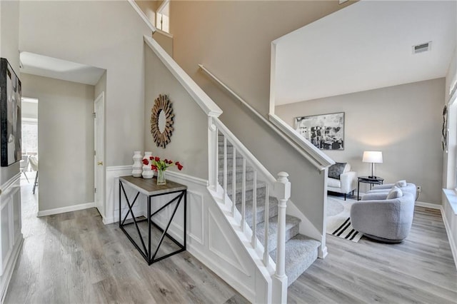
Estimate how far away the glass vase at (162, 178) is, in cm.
241.4
